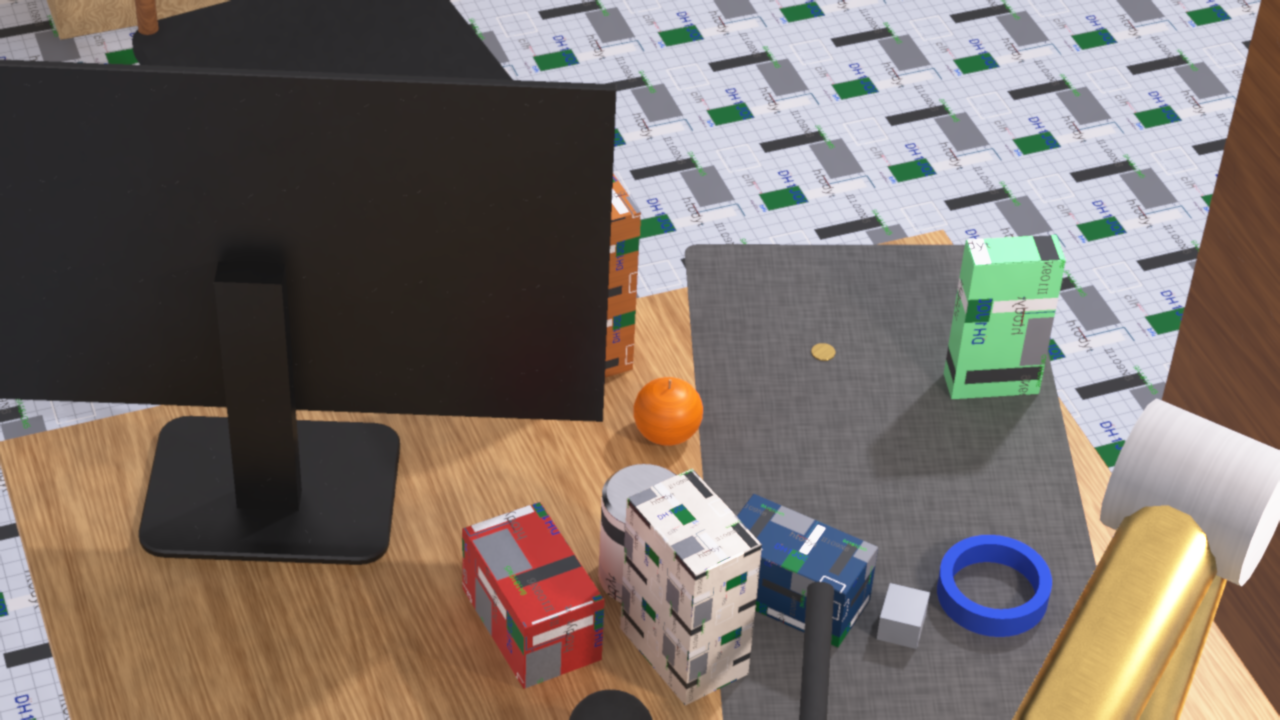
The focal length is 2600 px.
1. Any idea how far the block seen at (903, 615) is from the surface at (650, 625)?
0.22 meters.
2. I need to know which is nearer the camera, the box seen at (532, 594) or the surface at (1179, 166).
The box seen at (532, 594).
3. Need the farther of the surface at (580, 319) and the surface at (754, 43) from the camera.
The surface at (754, 43).
4. How far away does the block seen at (903, 615) sit from the point where this was shot?
2.22 meters.
5. Depth estimate for the surface at (600, 549), please.
2.24 meters.
6. depth from camera for the surface at (650, 625)
2.18 meters.
7. The surface at (558, 668) is how far from the camera?
2.19 meters.
8. Based on this photo, what's the distance between the box seen at (532, 594) and the surface at (600, 549)?
0.11 meters.
